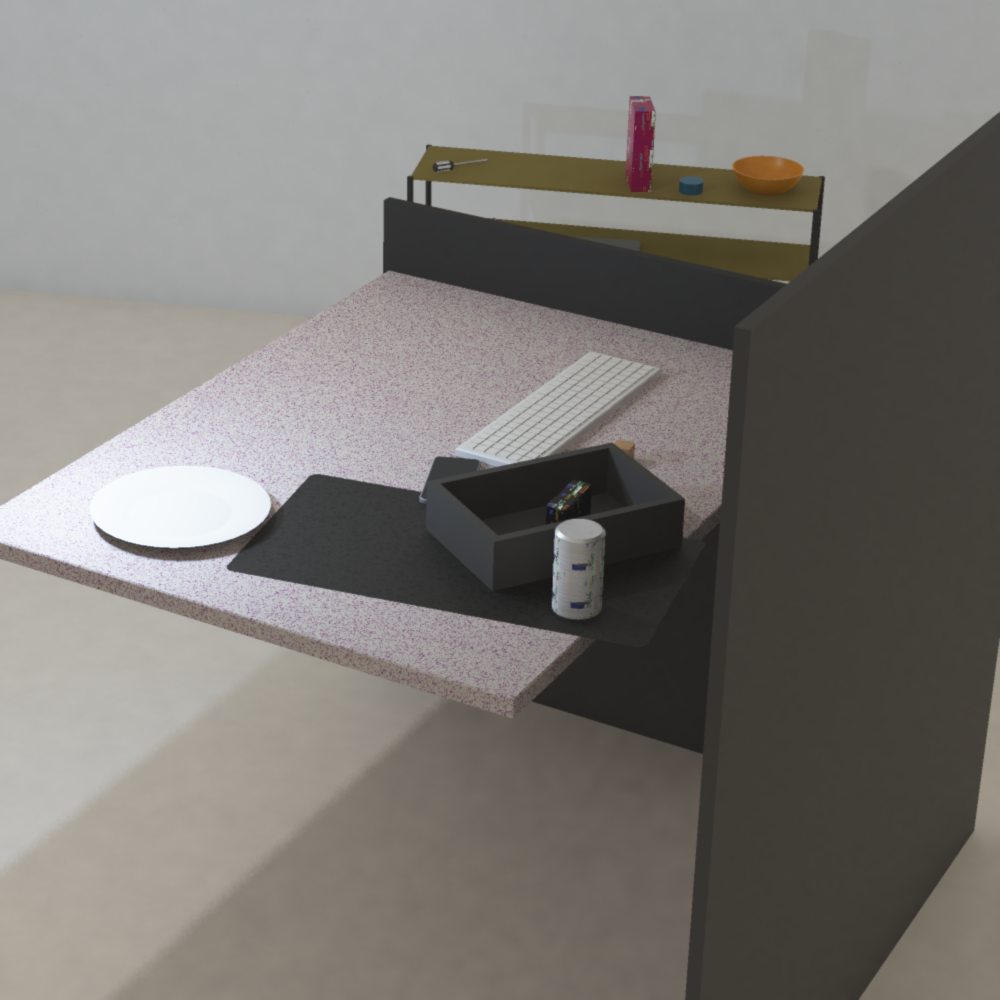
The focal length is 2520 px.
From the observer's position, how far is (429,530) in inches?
139.61

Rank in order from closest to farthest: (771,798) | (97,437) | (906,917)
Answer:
(771,798) → (906,917) → (97,437)

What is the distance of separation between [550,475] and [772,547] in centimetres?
65.2

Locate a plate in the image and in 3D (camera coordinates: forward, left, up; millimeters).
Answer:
[180,506], at (3590, 454, -9)

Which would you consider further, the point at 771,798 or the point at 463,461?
the point at 463,461

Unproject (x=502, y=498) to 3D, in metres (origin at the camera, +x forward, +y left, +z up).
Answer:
(3.580, -0.004, 0.002)

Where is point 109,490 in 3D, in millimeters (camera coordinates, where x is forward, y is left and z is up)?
(3604, 558, 14)

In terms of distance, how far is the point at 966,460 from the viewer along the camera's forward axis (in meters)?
3.692

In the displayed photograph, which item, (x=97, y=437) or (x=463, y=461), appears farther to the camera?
(x=97, y=437)

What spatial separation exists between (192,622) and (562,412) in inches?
50.12

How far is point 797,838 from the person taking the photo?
3.392 m

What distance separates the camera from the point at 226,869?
4.155m

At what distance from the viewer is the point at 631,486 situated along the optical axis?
359.6 cm

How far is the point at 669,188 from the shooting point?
4.977 m

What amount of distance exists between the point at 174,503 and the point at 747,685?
3.163 ft

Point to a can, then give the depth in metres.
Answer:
(578, 569), 3.293 metres

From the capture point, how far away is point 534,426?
383.0cm

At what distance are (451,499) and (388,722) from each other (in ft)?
3.870

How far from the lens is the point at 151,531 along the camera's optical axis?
11.546ft
